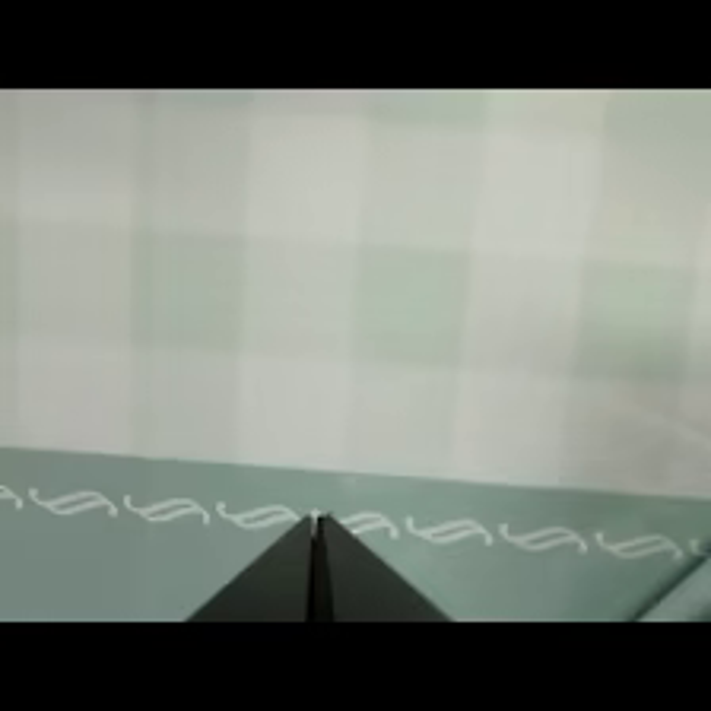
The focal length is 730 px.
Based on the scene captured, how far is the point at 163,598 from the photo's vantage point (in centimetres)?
28.8

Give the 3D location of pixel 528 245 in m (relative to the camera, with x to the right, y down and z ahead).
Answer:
(0.080, -0.054, 0.264)

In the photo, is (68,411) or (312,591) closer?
(312,591)

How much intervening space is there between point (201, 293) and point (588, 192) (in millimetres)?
144

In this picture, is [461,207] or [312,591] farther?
[461,207]

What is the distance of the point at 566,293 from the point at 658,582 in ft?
0.393

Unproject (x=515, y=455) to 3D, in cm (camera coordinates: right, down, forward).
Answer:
(7.9, 2.3, 27.8)

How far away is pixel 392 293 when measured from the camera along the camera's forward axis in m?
0.267

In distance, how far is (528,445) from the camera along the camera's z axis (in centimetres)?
27.7

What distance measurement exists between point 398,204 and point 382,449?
9.1cm

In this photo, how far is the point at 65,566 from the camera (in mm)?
286

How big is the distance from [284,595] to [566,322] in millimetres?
174

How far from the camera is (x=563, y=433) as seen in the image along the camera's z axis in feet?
0.907

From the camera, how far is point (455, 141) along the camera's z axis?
257mm

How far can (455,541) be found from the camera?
284 mm

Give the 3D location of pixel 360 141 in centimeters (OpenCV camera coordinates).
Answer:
(1.8, -9.0, 25.7)

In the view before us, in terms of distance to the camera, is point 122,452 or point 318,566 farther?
point 122,452

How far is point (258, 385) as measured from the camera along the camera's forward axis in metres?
0.273

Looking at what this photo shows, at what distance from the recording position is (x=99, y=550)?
0.285 metres

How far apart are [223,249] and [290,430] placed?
72 millimetres

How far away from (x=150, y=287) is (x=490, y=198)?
0.127m
